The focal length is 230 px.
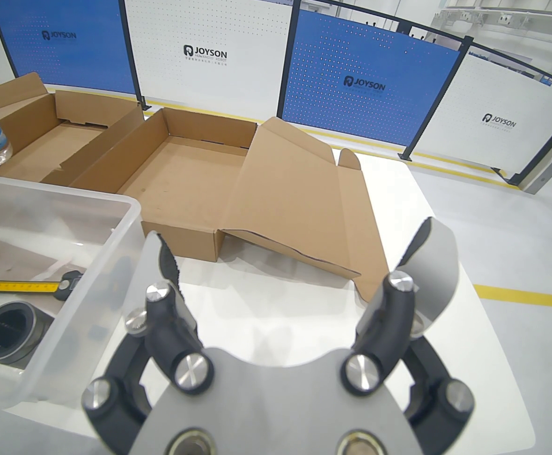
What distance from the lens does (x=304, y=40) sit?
1834 mm

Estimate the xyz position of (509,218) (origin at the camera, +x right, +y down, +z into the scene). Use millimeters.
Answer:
(2124, -79, 1871)

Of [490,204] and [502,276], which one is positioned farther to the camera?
[490,204]

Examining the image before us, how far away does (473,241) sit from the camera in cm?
159.3

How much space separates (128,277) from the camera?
0.792ft

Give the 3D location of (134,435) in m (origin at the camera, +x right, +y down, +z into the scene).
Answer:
(-0.038, 0.056, 0.057)

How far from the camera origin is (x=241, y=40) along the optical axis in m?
1.89

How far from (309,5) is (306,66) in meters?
0.45

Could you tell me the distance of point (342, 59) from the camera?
6.212ft

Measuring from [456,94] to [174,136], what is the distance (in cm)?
259.4

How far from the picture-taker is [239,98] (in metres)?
2.27

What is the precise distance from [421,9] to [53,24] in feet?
12.29

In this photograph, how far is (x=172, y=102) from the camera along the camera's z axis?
7.776 feet

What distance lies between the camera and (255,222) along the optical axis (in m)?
0.29

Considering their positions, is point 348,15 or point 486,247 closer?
point 486,247

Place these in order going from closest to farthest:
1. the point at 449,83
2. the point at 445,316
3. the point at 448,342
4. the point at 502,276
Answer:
the point at 448,342 < the point at 445,316 < the point at 502,276 < the point at 449,83

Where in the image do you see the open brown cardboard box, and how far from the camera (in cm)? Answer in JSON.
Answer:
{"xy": [188, 171], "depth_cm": 44.4}

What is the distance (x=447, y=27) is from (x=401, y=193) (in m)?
3.25
